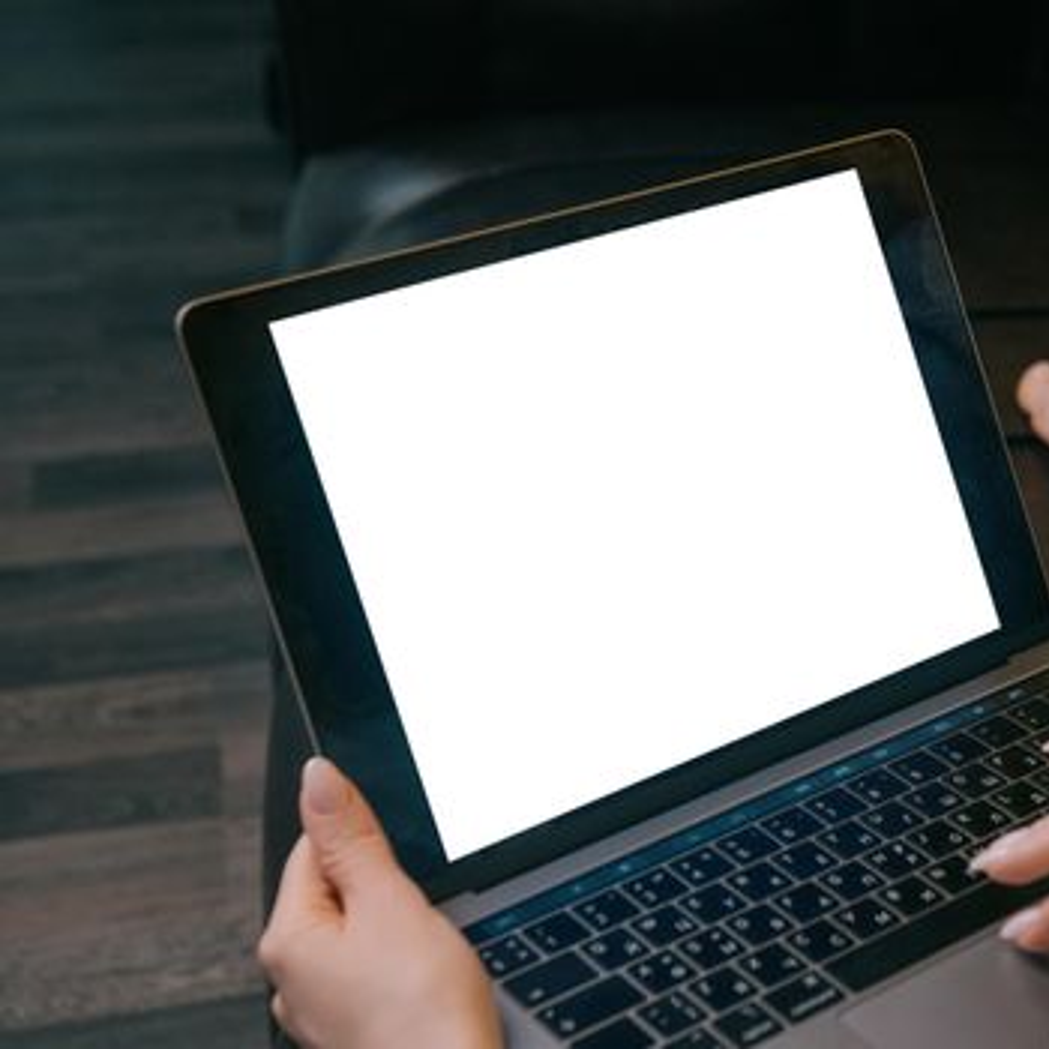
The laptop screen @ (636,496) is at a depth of 114.3cm.
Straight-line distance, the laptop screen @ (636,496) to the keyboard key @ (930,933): 20.2cm.
